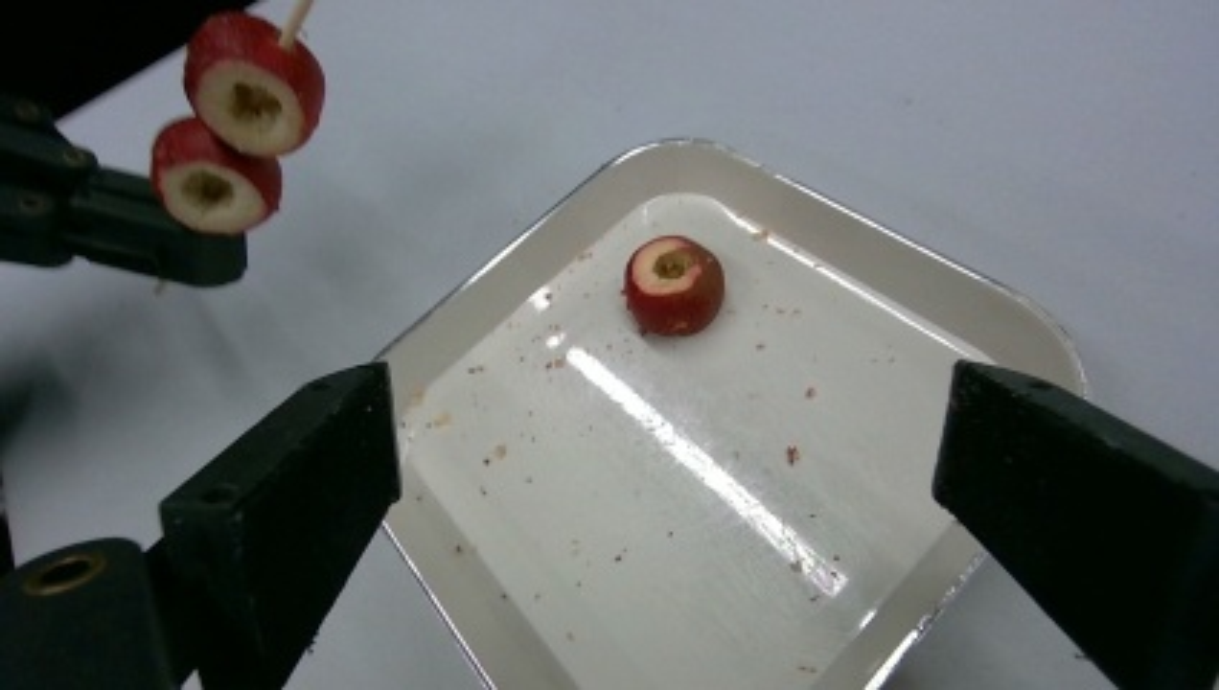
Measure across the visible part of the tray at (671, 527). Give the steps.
Real span ≈ 15.1 cm
Opposite edges: (446, 298), (942, 606)
Span in the image = √((942 - 446)² + (606 - 298)²) = 584 px
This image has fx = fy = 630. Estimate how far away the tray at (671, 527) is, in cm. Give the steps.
Distance from the camera = focal length · real span / span in the image = 630 · 15.1 / 584 = 16.3 cm
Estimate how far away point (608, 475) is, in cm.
16.8
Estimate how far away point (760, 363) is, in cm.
17.4
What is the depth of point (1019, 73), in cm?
21.1
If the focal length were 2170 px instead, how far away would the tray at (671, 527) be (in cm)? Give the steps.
Distance from the camera = focal length · real span / span in the image = 2170 · 15.1 / 584 = 56.1 cm
